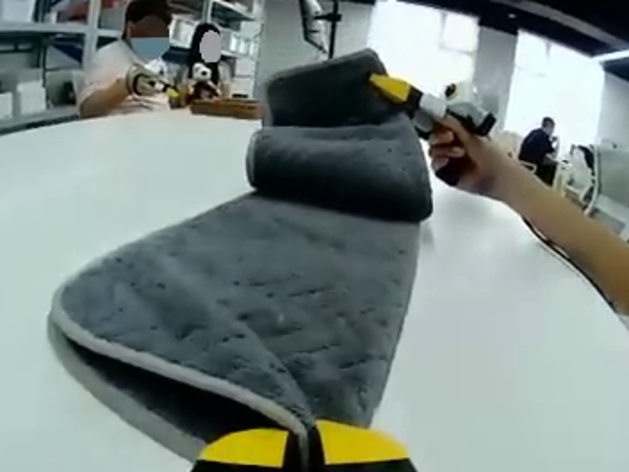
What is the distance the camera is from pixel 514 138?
17.937 feet

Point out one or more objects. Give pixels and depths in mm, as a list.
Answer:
- seated person [139,54]: 1386 mm
- grey towel [255,294]: 188 mm

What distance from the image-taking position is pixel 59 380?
0.405 feet

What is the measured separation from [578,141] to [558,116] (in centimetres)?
52.9

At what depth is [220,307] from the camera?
16.7 cm

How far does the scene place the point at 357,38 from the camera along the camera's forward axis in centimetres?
550.5

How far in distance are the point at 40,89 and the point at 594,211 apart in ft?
12.514

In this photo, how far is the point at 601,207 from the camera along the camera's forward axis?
1.976 metres

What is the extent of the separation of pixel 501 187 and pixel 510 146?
19.938ft

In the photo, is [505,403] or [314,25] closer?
[505,403]

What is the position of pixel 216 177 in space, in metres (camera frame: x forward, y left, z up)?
(0.455, 0.121, 0.074)

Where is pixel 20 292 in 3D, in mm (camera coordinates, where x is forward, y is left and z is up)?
(170, 173, -31)

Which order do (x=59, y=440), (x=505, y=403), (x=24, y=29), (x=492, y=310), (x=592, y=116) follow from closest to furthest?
(x=59, y=440) → (x=505, y=403) → (x=492, y=310) → (x=24, y=29) → (x=592, y=116)

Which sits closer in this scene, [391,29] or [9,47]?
[9,47]

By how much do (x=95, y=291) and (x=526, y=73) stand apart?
6.746 meters

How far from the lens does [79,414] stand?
11.1 centimetres

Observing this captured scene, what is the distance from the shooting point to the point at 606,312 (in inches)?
10.20

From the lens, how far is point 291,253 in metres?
0.242
